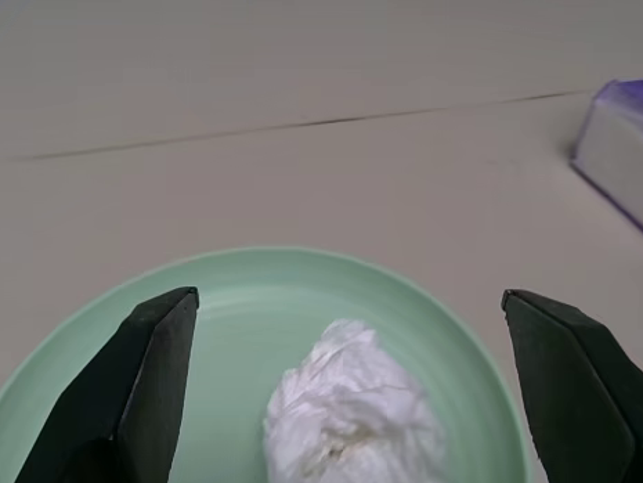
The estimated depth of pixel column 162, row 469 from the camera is 9.2 centimetres.
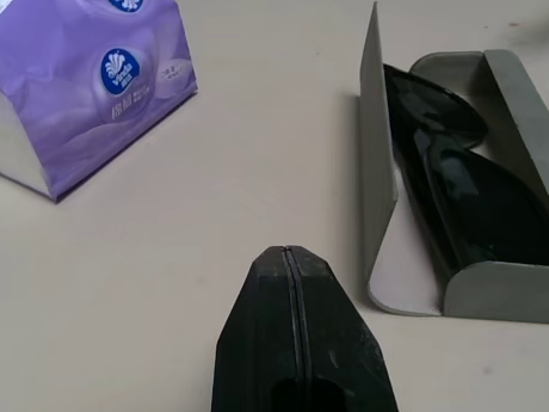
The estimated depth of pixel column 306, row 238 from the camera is 19.9 centimetres.
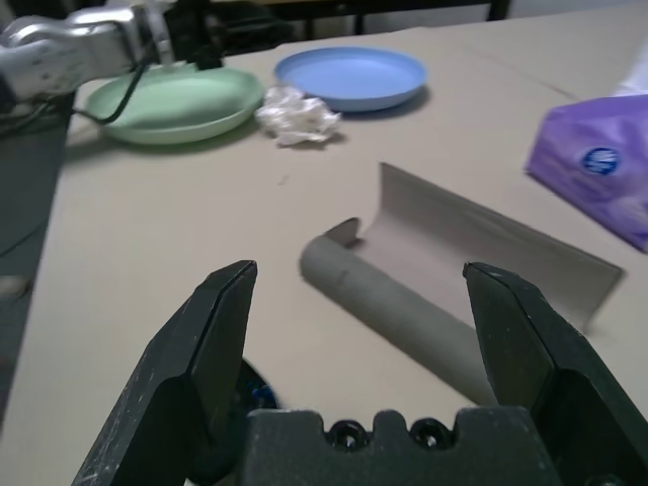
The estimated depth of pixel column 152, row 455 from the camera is 6.9 centimetres.
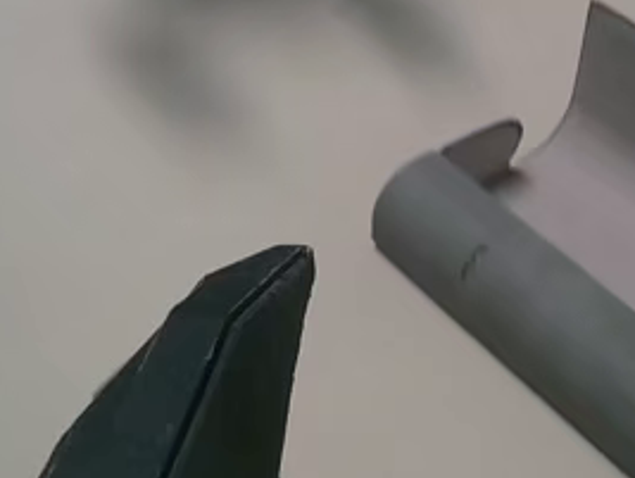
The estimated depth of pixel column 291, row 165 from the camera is 27.9 centimetres.
